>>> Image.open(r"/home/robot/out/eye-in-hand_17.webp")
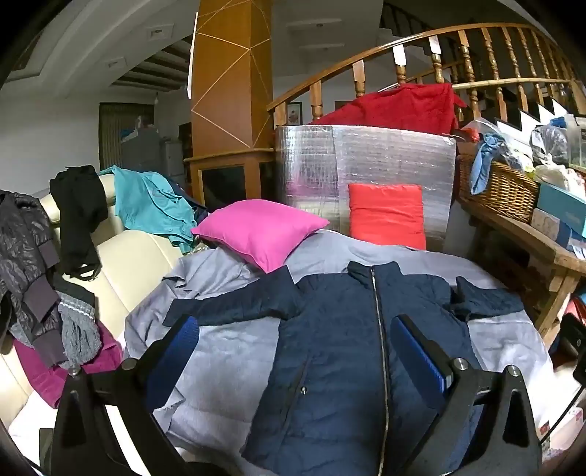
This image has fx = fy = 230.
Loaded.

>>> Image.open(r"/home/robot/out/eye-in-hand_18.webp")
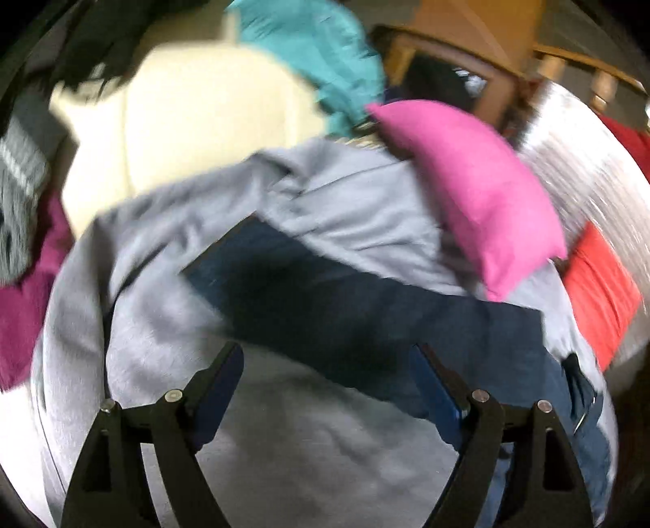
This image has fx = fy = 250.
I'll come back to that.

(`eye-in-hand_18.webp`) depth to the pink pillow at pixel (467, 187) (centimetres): 29
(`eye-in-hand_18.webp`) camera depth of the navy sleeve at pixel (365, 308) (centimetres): 21
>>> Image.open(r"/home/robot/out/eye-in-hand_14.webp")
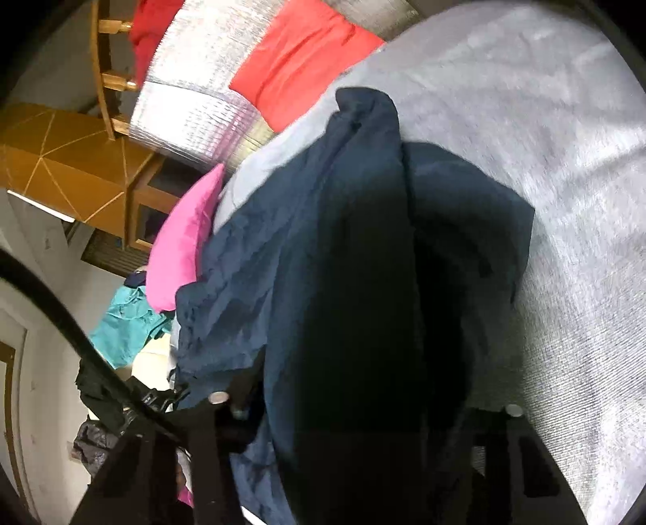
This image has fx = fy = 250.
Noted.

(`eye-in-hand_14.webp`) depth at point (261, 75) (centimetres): 52
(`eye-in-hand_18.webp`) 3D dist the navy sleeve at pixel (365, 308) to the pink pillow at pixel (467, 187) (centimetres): 24
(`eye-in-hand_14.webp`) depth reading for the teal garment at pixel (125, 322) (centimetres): 79
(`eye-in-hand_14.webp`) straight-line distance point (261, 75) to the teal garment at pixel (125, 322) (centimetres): 105
